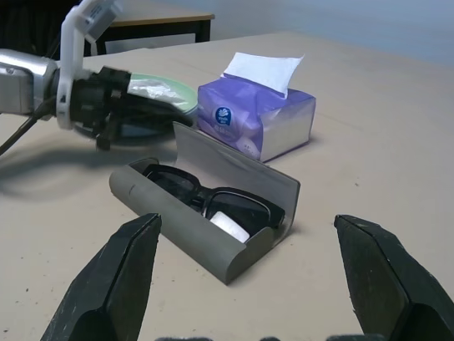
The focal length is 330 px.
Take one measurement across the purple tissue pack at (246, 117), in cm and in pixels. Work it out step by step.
Real size ≈ 14.6 cm
Endpoints: (197, 107), (310, 132)
Size in pixels = √((310 − 197)² + (132 − 107)²) = 116 px
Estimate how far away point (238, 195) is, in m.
0.28
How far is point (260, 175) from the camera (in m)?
0.28
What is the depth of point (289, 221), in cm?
27.1
